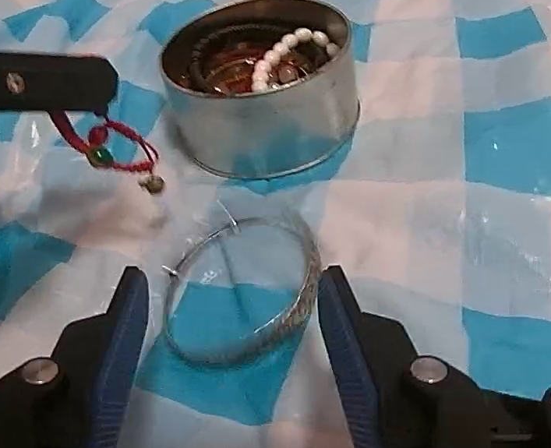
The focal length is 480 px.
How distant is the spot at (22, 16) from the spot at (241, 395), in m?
0.384 meters
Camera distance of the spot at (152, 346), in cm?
16.3 centimeters
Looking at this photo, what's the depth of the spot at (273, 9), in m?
0.252 meters
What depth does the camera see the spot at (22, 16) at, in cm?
35.7 centimeters
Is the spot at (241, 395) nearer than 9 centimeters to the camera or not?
No
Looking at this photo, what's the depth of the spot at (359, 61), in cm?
26.9 centimeters
